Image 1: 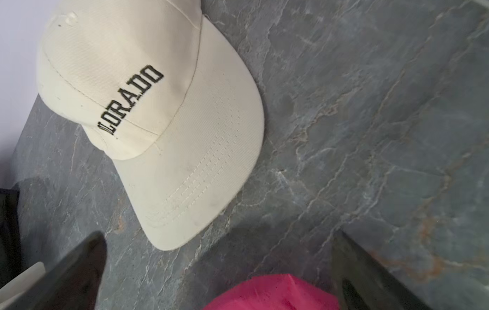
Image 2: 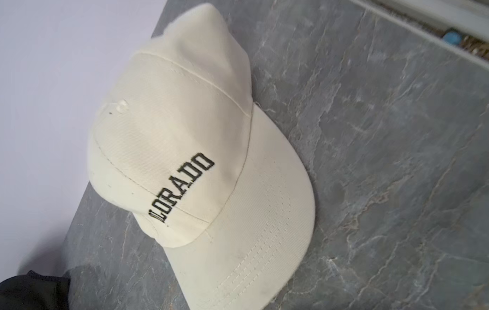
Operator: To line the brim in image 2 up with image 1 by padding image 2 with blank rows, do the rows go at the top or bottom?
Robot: Bottom.
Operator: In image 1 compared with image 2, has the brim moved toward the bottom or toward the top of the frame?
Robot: Toward the top.
